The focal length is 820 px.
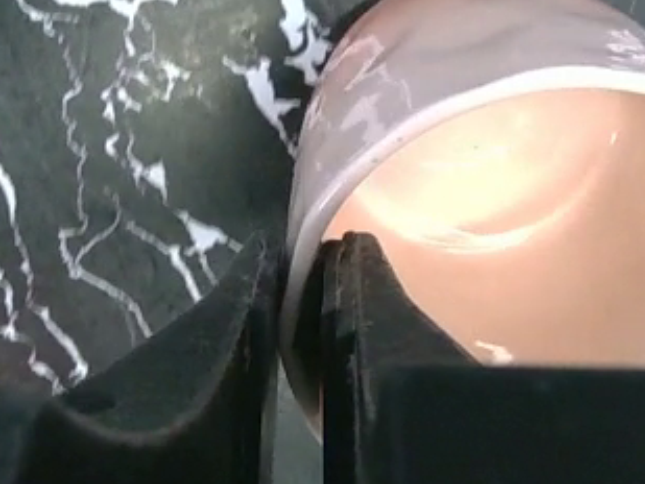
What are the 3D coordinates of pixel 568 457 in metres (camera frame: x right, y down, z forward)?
(0.010, 0.008, 0.033)

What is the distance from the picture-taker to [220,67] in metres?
0.210

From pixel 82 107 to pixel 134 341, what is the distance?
0.066 meters

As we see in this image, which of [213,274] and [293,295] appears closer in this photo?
[293,295]

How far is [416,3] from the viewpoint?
0.567 feet

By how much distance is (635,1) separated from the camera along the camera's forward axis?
0.206 m

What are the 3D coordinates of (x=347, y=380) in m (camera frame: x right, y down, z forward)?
(0.003, 0.014, 0.083)

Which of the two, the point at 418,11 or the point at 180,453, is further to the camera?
the point at 418,11

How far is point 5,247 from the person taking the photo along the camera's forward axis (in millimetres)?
223

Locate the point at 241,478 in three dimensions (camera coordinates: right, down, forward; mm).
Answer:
(-7, 21, 76)

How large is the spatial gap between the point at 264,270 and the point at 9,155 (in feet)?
0.401

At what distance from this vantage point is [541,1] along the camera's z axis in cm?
15.4

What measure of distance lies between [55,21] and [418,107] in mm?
120

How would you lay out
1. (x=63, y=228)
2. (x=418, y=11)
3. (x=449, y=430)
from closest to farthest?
(x=449, y=430), (x=418, y=11), (x=63, y=228)

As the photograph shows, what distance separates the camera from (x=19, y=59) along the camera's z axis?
209mm

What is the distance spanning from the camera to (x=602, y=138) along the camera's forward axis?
0.195m

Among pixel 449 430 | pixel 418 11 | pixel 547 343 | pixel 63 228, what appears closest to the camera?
pixel 449 430

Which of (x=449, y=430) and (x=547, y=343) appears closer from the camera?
(x=449, y=430)

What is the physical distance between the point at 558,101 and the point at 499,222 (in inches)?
1.31

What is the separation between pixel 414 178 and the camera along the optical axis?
204 mm

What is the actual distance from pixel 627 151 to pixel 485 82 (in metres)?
0.079

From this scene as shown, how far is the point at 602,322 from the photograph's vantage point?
18.2cm

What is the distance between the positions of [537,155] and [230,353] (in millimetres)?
133
